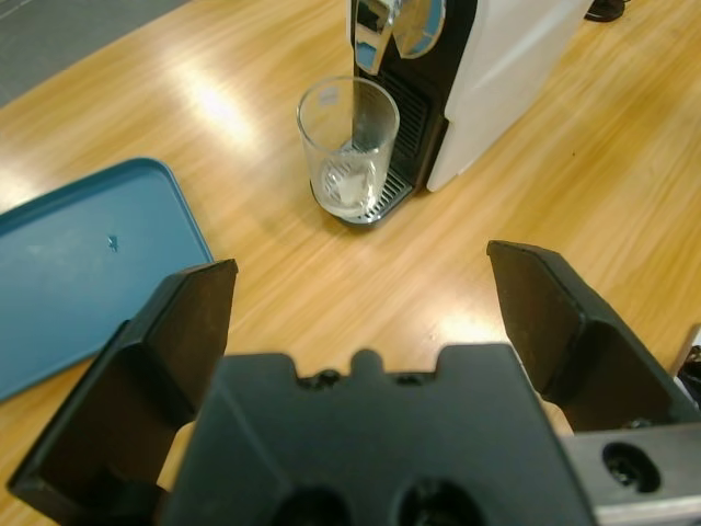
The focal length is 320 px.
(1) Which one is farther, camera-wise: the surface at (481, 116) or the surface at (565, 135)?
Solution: the surface at (565, 135)
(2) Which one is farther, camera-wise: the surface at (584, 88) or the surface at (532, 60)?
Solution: the surface at (584, 88)
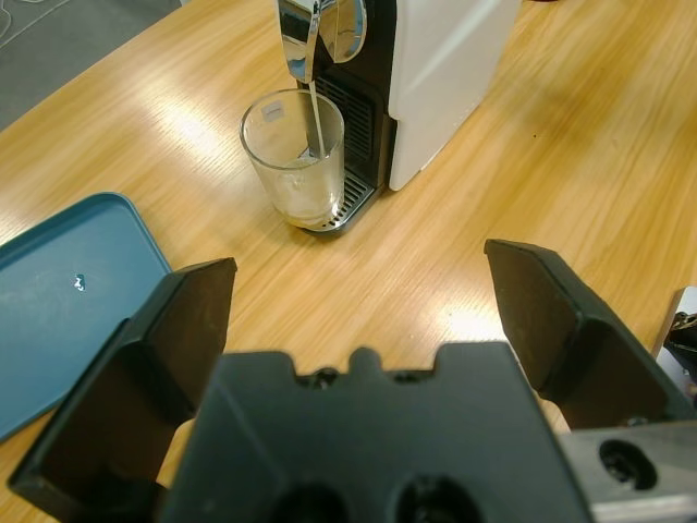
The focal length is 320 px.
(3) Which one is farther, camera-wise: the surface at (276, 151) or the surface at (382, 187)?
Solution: the surface at (382, 187)
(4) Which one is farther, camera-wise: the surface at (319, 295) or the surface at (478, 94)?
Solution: the surface at (478, 94)
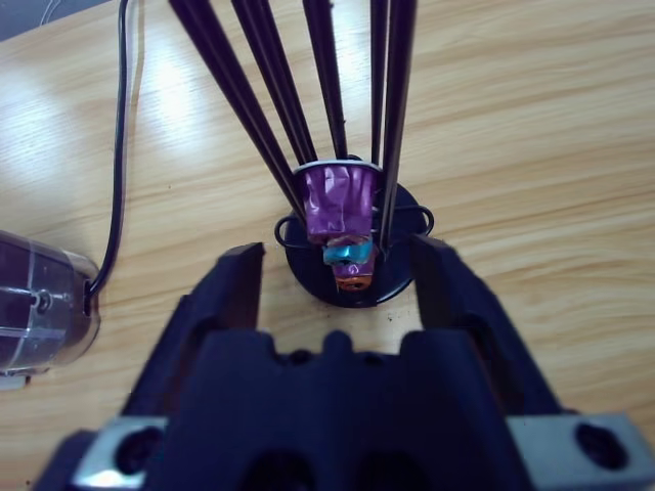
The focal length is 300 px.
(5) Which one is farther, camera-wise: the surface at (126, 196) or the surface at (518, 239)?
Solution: the surface at (126, 196)
